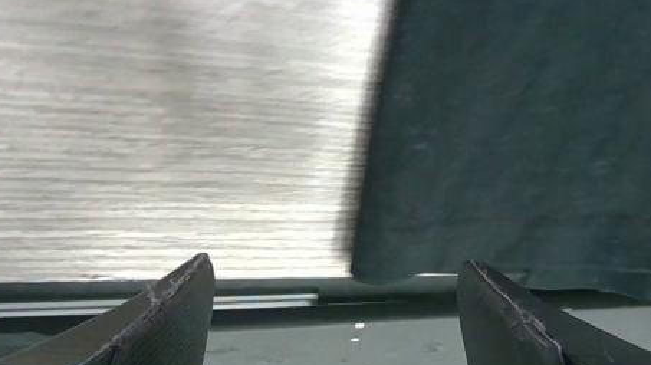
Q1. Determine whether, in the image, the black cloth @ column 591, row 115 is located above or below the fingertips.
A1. above

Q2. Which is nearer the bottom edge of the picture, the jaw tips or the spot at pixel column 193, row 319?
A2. the spot at pixel column 193, row 319

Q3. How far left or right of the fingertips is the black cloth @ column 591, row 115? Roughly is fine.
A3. right 10 cm

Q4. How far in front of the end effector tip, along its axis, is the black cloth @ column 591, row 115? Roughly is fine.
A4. 8 cm

